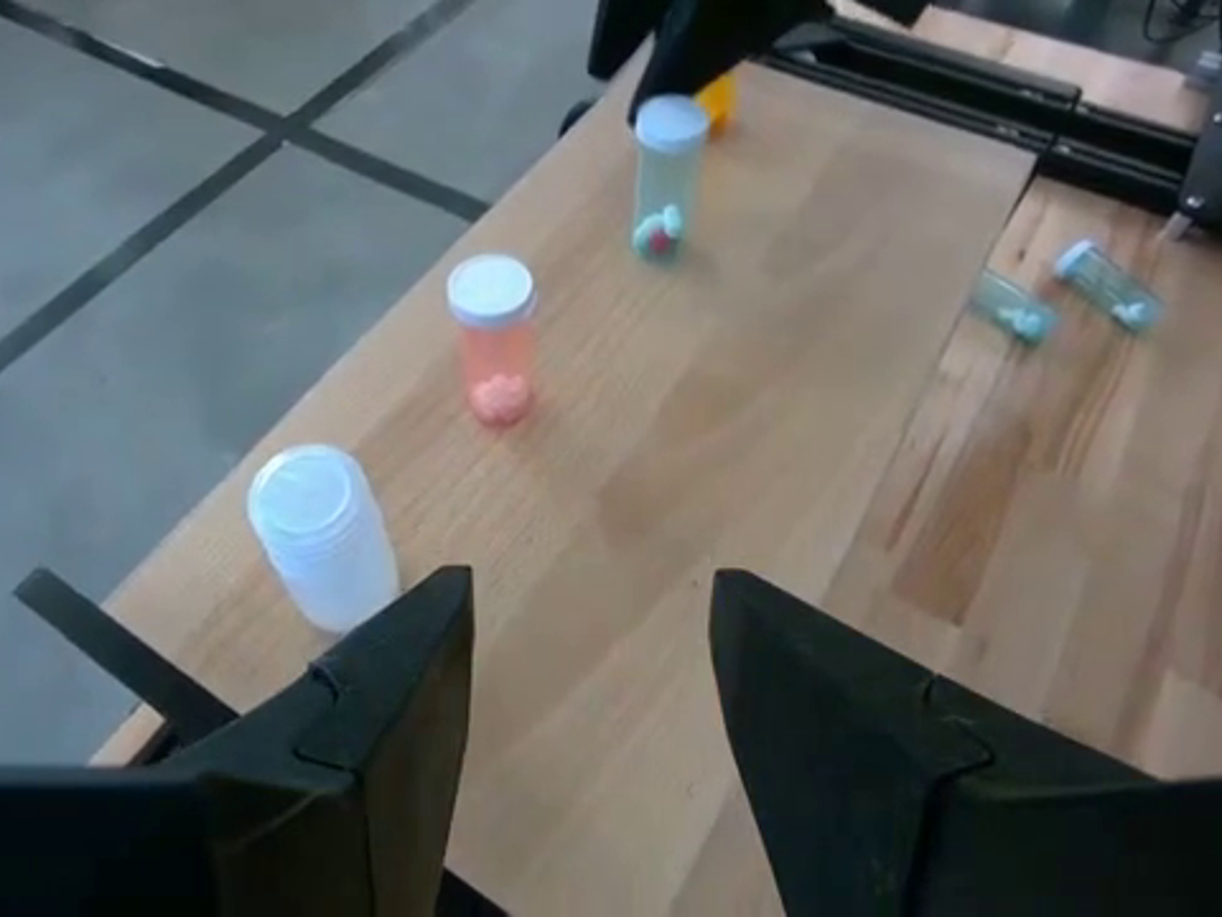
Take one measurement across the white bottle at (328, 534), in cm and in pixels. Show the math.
Physical size ≈ 3.4 cm
Edge pixels: (270, 564), (381, 508)
Size in pixels = √((381 − 270)² + (564 − 508)²) = 124 px
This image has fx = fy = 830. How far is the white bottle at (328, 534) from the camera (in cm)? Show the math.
Distance from the camera = focal length × physical size / size in pixels = 830 × 3.4 / 124 = 22.8 cm
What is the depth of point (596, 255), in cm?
34.7
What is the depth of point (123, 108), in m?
2.110
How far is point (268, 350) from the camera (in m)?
1.627
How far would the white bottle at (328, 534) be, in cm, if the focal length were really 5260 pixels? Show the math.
Distance from the camera = focal length × physical size / size in pixels = 5260 × 3.4 / 124 = 144.2 cm
